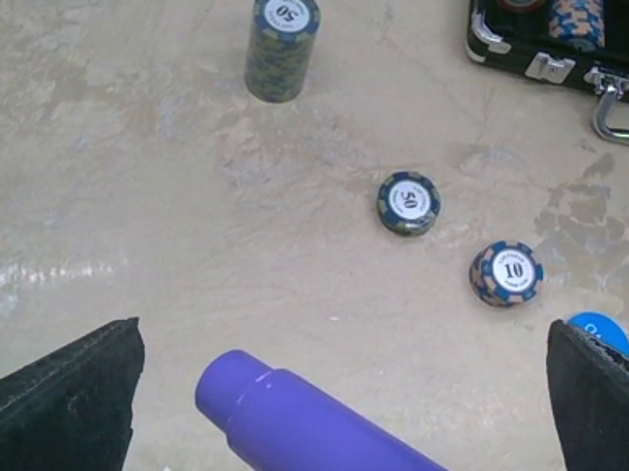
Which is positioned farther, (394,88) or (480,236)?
(394,88)

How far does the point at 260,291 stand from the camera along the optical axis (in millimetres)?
412

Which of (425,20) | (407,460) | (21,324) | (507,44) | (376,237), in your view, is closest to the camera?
(407,460)

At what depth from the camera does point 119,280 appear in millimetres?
404

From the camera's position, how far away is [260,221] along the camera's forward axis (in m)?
0.429

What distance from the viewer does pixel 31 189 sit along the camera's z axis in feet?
1.365

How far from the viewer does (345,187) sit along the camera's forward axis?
44.6cm

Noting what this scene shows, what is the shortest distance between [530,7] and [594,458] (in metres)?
0.449

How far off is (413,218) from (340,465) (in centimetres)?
25.0

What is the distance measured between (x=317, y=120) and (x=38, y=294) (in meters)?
0.197

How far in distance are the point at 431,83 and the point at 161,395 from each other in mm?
272

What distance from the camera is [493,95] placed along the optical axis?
49.0cm

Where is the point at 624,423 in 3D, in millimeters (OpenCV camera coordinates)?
(46, 28, 99)

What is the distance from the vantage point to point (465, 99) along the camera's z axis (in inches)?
19.07

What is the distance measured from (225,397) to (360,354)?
19.3cm

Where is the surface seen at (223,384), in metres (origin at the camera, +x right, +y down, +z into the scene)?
(-0.028, 0.047, 0.225)

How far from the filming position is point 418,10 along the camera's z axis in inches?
20.01

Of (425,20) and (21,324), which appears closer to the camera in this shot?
(21,324)

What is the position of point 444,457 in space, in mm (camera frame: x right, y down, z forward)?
(74, 125, 391)

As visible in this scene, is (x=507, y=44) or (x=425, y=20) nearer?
(x=507, y=44)

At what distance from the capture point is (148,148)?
1.430ft

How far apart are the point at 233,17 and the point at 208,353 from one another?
0.231 m

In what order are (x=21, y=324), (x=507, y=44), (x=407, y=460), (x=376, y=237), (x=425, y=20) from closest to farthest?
1. (x=407, y=460)
2. (x=21, y=324)
3. (x=376, y=237)
4. (x=507, y=44)
5. (x=425, y=20)
